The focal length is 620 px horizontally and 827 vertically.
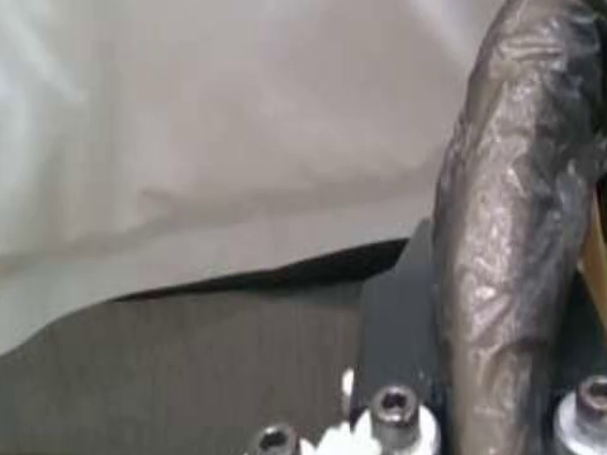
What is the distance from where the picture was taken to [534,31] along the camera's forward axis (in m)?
0.117

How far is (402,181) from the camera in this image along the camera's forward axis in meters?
0.333

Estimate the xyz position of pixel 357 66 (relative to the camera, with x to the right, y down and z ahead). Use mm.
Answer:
(26, -56, 286)

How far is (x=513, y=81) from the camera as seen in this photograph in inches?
4.49

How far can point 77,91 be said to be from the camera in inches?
11.18

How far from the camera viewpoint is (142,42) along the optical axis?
0.896 feet

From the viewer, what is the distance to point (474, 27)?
27.9 centimetres

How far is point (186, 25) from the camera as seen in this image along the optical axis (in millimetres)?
270

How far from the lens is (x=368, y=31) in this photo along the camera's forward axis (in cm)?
27.5

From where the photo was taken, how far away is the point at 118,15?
0.267m
